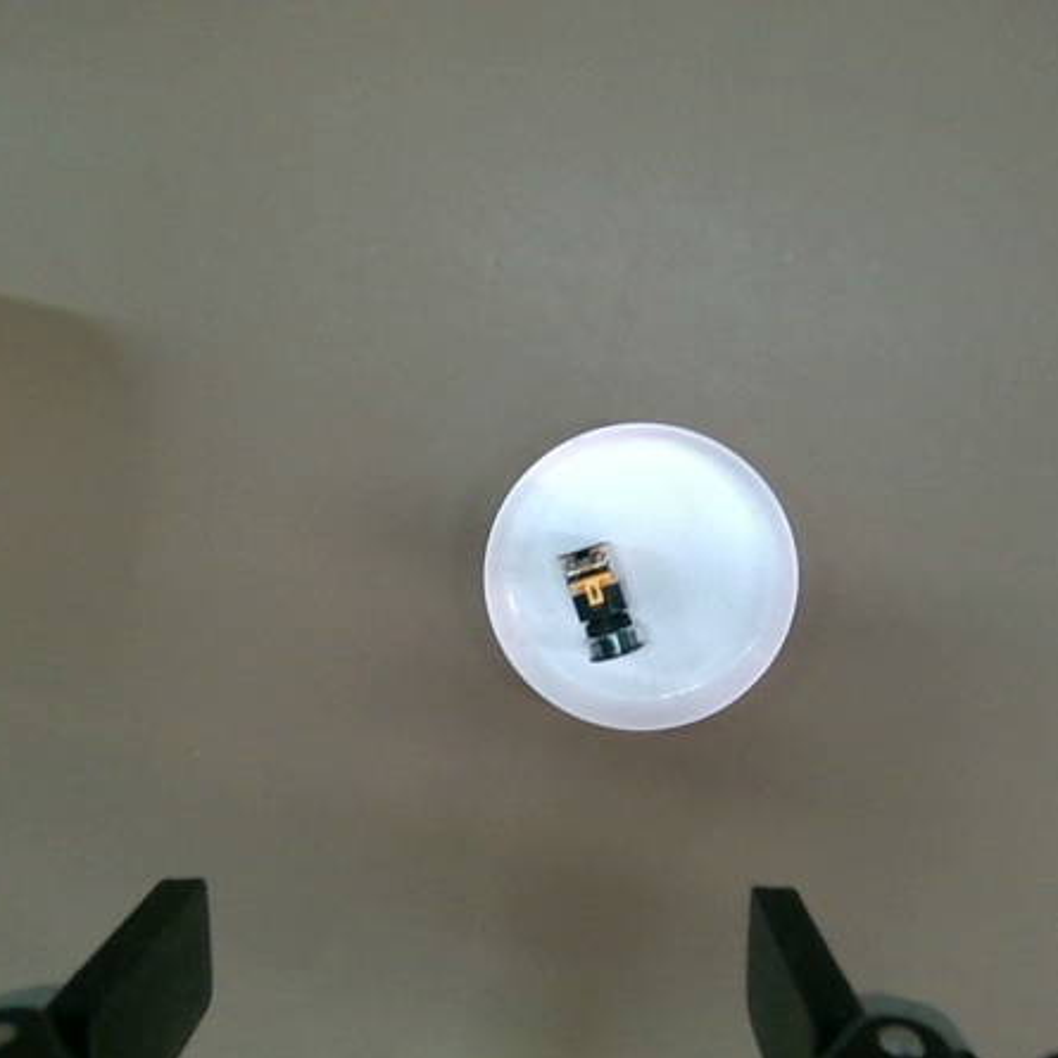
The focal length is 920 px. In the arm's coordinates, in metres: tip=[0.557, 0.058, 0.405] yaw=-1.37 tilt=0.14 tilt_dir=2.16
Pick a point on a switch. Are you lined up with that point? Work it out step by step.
Switch: pixel (602, 600)
Going straight down, the gripper lands at: (605, 567)
Error right in the image ≈ -0.001 m
Error up in the image ≈ -0.019 m
Image right, in the arm's axes = (cos(yaw), sin(yaw)) = (cos(-1.37), sin(-1.37)) = (0.199, -0.980)
Image up, in the arm's axes = (-sin(yaw), cos(yaw)) = (0.980, 0.199)
Move = error right * image right + error up * image up = -0.001 * (0.199, -0.980) + (-0.019) * (0.980, 0.199) = (-0.019, -0.003) m
Target = tip + move = (0.557, 0.058) + (-0.019, -0.003) = (0.538, 0.055) m
Length of the move = sqrt((-0.019)^2 + (-0.003)^2) = 0.019 m
Lined up (within 0.02 m)? 0.019 < 0.02, so yes
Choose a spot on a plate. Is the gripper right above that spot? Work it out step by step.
Plate: pixel (721, 514)
Going straight down, the gripper lands at: (605, 567)
Error right in the image ≈ 0.068 m
Error up in the image ≈ 0.029 m
Image right, in the arm's axes = (cos(yaw), sin(yaw)) = (cos(-1.37), sin(-1.37)) = (0.199, -0.980)
Image up, in the arm's axes = (-sin(yaw), cos(yaw)) = (0.980, 0.199)
Move = error right * image right + error up * image up = 0.068 * (0.199, -0.980) + 0.029 * (0.980, 0.199) = (0.042, -0.061) m
Target = tip + move = (0.557, 0.058) + (0.042, -0.061) = (0.599, -0.003) m
Length of the move = sqrt(0.042^2 + (-0.061)^2) = 0.074 m
Lined up (within 0.02 m)? 0.074 >= 0.02, so no
